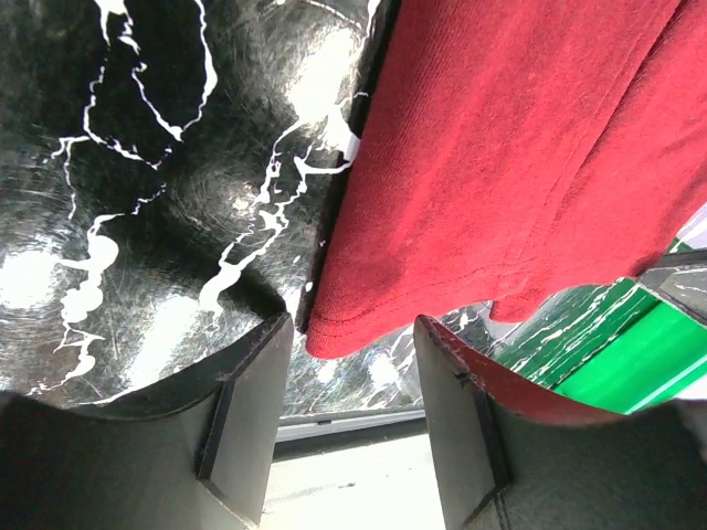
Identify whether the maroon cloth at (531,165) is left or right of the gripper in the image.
right
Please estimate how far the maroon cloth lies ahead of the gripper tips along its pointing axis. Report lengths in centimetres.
4 cm
